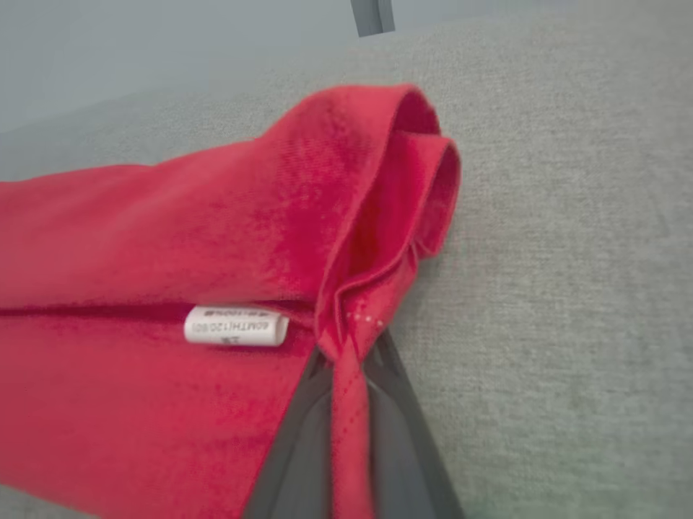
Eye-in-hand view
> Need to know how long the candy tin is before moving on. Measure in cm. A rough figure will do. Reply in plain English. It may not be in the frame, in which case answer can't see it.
can't see it
